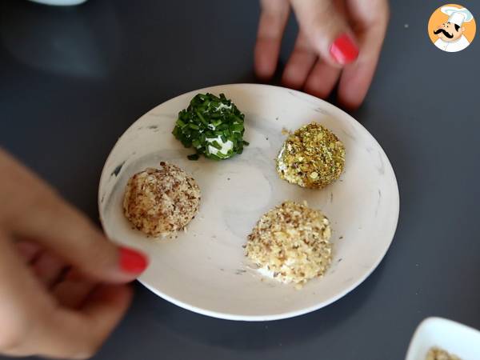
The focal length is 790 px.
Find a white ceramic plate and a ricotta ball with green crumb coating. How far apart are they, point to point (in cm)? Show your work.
White ceramic plate: at (245, 199), depth: about 46.8 cm
Ricotta ball with green crumb coating: at (311, 157), depth: about 46.5 cm
Gap in the image plane: about 4.6 cm
Depth gap = 46.8 - 46.5 = 0.3 cm
Straight-line distance = sqrt(gap in the image plane^2 + depth gap^2) = sqrt(4.6^2 + 0.3^2) = 4.6 cm
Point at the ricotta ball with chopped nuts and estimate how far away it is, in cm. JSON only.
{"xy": [291, 243], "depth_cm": 42.8}
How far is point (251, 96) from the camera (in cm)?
50.9
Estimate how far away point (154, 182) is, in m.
0.449
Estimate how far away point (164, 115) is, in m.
0.492
